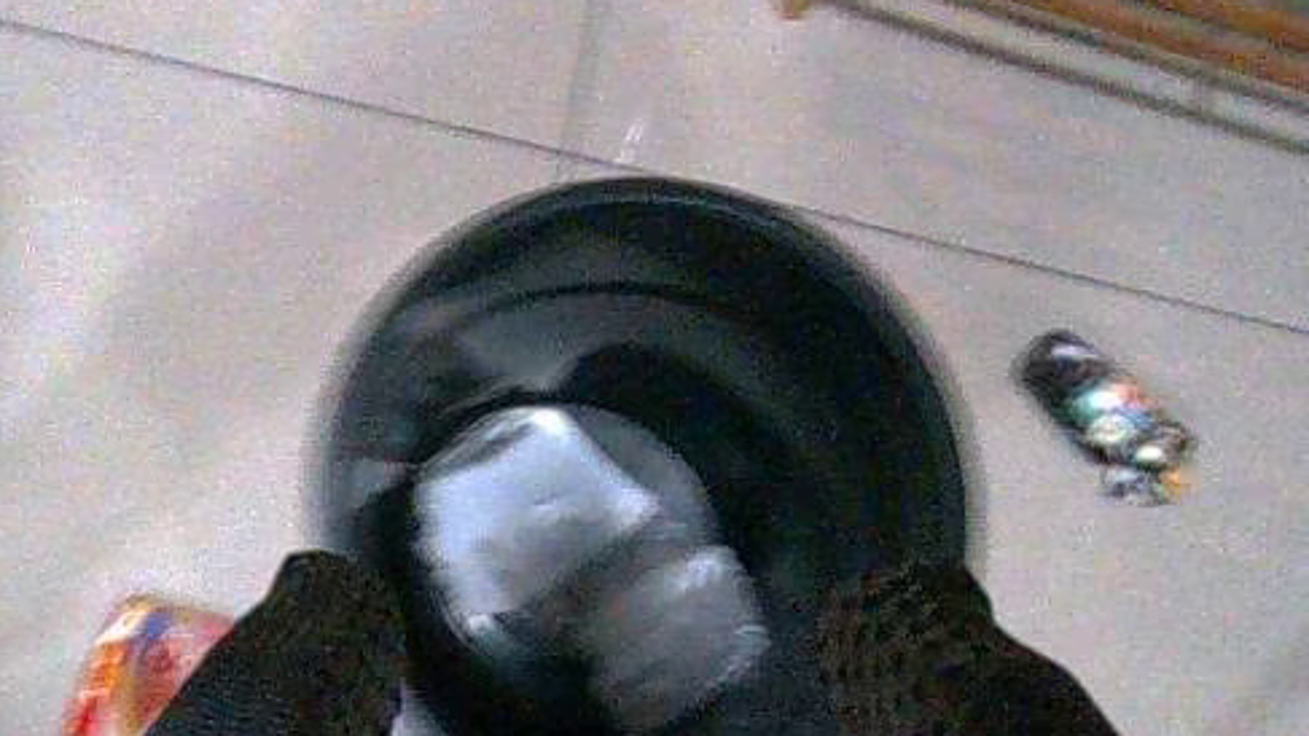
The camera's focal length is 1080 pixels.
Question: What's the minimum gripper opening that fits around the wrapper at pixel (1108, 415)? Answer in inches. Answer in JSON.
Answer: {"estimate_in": 2.1}

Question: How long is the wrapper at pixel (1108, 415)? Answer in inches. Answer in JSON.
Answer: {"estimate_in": 5.1}

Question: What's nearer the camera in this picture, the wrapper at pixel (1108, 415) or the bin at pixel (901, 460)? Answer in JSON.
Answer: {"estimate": "bin"}

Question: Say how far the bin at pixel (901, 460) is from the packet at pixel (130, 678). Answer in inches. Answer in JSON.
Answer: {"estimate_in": 16.3}

